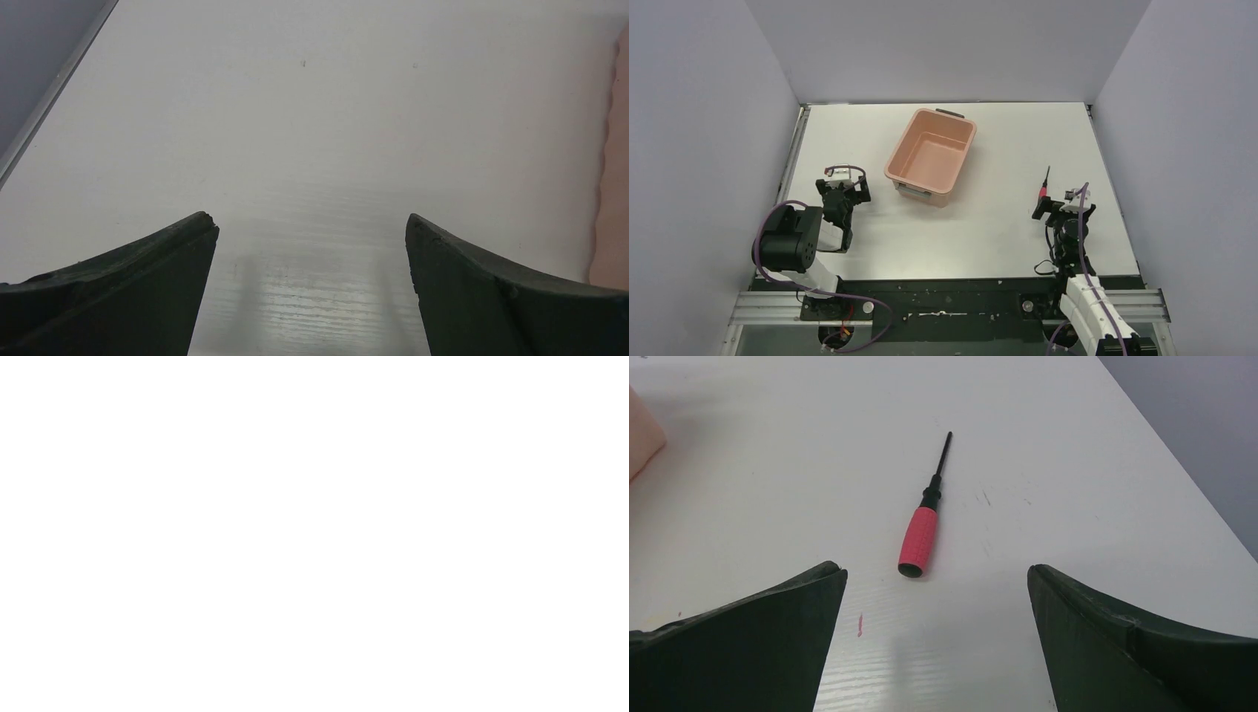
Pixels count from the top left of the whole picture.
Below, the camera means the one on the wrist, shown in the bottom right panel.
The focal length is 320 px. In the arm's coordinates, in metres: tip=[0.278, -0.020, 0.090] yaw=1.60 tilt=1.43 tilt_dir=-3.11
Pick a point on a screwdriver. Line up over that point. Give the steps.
Screwdriver: at (920, 537)
Where the gripper would land: (944, 624)
Offset right in the picture: about -0.016 m
Offset up in the picture: about 0.060 m
Picture right, in the arm's axes = (cos(yaw), sin(yaw)) = (cos(1.60), sin(1.60)) = (-0.029, 1.000)
Picture up, in the arm's axes = (-sin(yaw), cos(yaw)) = (-1.000, -0.029)
Move = offset right * picture right + offset up * picture up = -0.016 * (-0.029, 1.000) + 0.060 * (-1.000, -0.029) = (-0.060, -0.018) m
New position = tip + move = (0.278, -0.020) + (-0.060, -0.018) = (0.218, -0.038) m
Distance to move = sqrt((-0.060)^2 + (-0.018)^2) = 0.063 m
Lined up already (within 0.02 m)? 0.063 >= 0.02, so no
